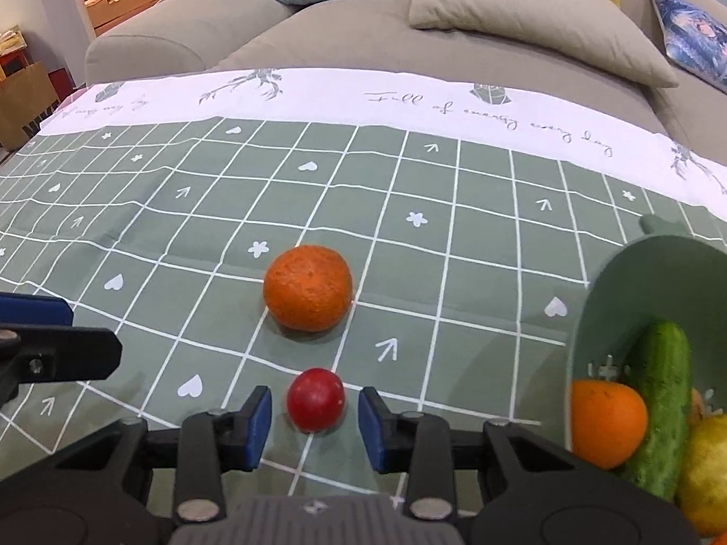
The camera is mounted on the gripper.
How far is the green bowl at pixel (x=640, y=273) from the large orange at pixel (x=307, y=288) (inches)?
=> It's about 6.5 inches.
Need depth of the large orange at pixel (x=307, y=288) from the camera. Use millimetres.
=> 193 millimetres from the camera.
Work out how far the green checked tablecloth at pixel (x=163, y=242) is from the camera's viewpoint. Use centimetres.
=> Somewhere near 27.8 centimetres.
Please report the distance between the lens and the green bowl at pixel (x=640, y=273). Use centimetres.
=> 14.0 centimetres, roughly.
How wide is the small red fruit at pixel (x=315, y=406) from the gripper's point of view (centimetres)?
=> My estimate is 2.7 centimetres.
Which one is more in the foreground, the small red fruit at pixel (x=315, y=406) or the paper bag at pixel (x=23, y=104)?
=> Pretty sure it's the small red fruit.
